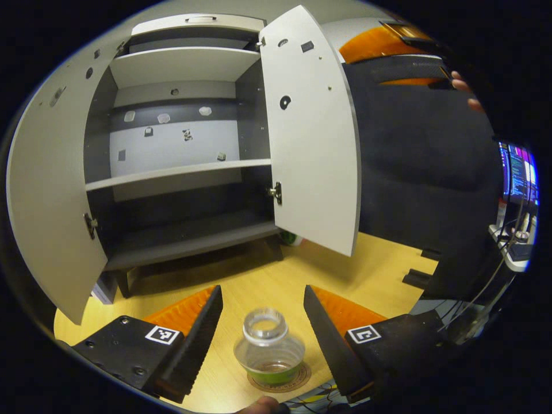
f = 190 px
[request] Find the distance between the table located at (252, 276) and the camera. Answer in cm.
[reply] About 44.7 centimetres.
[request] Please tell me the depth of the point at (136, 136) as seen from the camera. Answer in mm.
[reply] It's about 445 millimetres away.
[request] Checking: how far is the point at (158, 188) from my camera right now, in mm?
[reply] Roughly 516 millimetres.
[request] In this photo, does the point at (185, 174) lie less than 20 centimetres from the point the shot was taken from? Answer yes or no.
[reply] No
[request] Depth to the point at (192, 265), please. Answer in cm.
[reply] I'd say 48.9 centimetres.
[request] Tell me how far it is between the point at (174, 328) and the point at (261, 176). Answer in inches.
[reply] It's about 19.5 inches.
